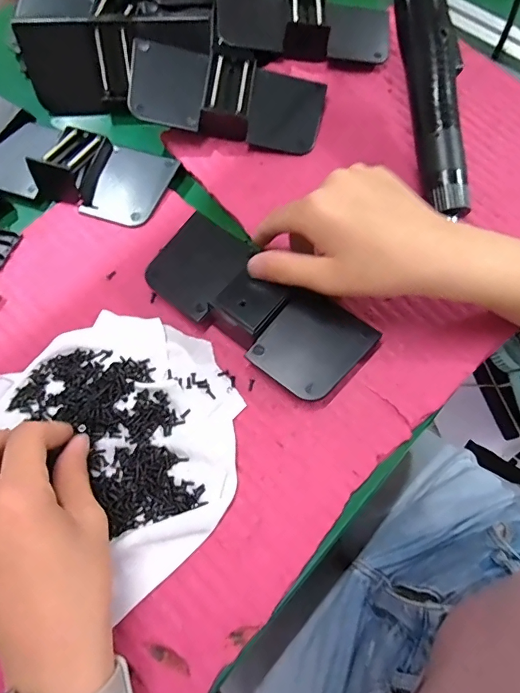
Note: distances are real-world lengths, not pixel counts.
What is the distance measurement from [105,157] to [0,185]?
92 millimetres

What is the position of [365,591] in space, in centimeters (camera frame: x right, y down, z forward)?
(10.2, 23.6, 42.8)

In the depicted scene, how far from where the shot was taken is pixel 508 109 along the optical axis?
39.9 cm

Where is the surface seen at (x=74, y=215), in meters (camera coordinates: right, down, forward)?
(-0.151, -0.107, 0.362)

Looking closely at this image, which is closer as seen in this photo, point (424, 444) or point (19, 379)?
point (19, 379)

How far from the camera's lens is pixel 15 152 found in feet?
1.25

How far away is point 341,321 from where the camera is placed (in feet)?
1.00

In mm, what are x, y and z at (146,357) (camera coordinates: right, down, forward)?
(-79, 7, 310)

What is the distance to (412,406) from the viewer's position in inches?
11.71

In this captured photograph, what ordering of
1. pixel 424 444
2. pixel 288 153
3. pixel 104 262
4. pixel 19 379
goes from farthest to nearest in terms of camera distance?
pixel 424 444
pixel 288 153
pixel 104 262
pixel 19 379

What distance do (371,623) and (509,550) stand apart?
0.14m

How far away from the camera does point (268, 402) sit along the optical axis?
30.3cm

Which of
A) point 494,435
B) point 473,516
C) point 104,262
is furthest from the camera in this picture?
point 494,435

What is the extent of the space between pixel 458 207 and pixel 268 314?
6.61 inches

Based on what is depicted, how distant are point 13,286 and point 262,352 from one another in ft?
0.66

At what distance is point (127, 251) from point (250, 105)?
163mm

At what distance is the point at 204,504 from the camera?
0.890 feet

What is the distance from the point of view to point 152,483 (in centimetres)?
27.7

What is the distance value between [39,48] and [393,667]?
0.60 m

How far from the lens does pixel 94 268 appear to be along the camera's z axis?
13.67 inches

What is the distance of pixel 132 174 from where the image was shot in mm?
368

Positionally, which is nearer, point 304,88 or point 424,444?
point 304,88

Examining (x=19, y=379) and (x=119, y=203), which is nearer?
(x=19, y=379)
